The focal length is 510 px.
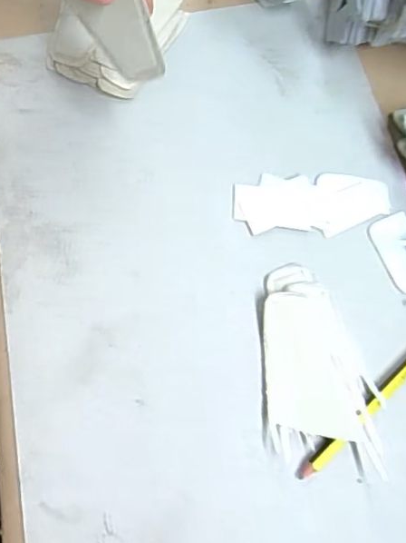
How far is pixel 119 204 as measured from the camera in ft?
1.208

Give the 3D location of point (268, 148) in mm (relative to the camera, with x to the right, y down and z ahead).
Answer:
(48, -95, 390)

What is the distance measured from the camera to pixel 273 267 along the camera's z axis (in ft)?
1.265

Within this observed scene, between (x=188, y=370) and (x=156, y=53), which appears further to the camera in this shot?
(x=188, y=370)

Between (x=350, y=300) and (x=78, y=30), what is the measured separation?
278mm

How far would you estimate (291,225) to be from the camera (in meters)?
0.389

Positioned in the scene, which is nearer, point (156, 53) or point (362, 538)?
point (156, 53)

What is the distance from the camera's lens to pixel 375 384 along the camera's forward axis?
0.387 metres

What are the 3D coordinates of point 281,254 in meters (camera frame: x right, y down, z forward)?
(0.052, -0.017, 0.387)

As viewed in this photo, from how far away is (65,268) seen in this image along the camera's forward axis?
358mm

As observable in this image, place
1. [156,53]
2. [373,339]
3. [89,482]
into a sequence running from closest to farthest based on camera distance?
[156,53] → [89,482] → [373,339]

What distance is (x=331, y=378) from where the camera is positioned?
15.00 inches

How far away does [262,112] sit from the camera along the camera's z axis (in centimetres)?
39.5

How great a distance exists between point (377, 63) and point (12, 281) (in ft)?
1.084

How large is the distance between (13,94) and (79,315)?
0.173 metres

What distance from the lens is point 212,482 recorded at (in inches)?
14.45

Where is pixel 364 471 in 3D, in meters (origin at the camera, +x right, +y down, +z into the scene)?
(0.090, 0.110, 0.381)

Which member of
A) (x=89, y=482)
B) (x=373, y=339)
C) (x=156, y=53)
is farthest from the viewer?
(x=373, y=339)

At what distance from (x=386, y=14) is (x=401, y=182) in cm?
12.4

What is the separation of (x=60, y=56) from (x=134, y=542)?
1.060 ft

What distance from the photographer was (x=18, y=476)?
0.347 meters

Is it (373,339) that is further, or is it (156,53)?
(373,339)

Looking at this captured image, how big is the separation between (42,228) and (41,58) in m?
0.136
